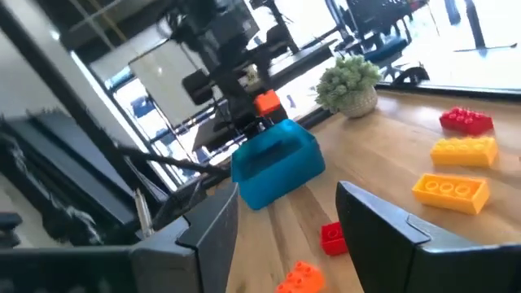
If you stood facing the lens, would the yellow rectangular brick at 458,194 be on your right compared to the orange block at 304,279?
no
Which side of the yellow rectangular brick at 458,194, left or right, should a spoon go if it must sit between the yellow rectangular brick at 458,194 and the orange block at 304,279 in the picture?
left
